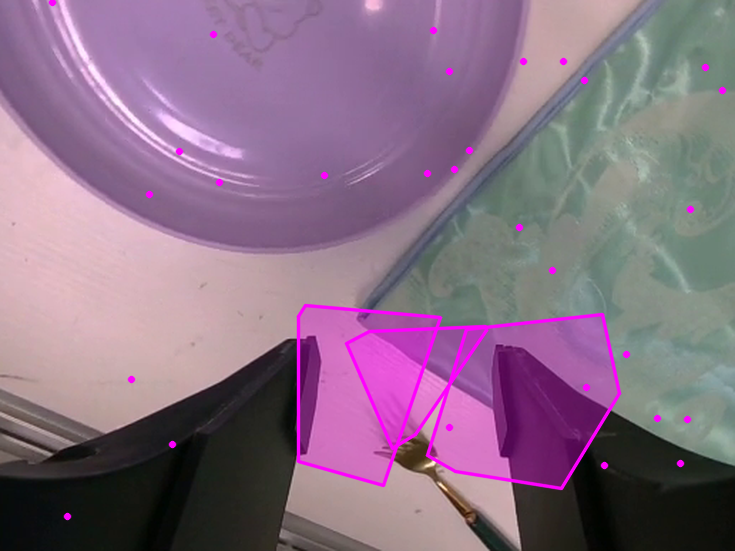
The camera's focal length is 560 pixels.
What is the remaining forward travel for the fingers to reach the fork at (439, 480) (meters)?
approx. 0.054 m
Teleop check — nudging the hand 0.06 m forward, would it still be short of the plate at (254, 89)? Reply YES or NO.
YES
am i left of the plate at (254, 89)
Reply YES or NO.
NO
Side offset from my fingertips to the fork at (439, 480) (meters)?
right: 0.015 m
